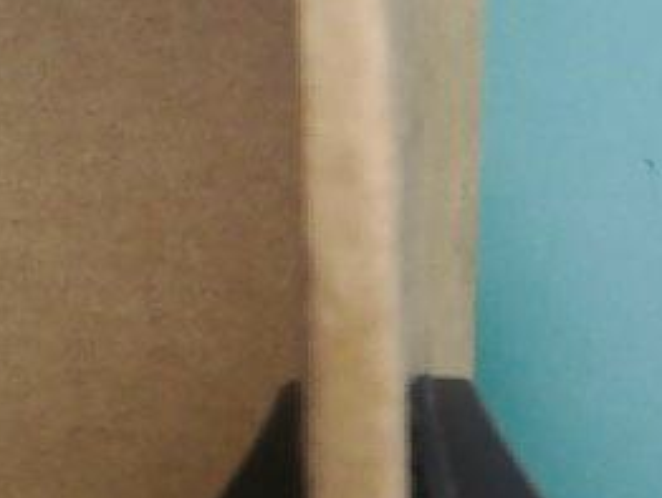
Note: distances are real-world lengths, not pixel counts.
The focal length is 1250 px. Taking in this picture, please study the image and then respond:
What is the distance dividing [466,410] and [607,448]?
263mm

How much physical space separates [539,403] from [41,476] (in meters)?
0.219

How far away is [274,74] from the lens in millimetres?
165

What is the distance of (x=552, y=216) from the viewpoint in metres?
0.378

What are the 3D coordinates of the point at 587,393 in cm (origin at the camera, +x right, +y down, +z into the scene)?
(7.5, 4.2, 36.7)

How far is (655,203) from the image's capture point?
0.374 m

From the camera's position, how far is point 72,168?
0.169 m

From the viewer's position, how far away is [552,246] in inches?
14.83

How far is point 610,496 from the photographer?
0.360m

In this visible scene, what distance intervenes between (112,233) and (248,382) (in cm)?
2.7

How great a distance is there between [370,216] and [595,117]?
32.2 cm

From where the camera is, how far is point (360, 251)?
74 mm

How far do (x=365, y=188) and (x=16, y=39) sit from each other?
10.7 cm

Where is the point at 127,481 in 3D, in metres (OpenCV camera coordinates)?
(-0.027, 0.031, 0.173)

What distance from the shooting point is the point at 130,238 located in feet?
0.556

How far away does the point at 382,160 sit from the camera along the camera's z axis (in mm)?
72

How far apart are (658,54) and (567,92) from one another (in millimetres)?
30

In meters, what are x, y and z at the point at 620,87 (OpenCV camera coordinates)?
(0.090, -0.050, 0.383)
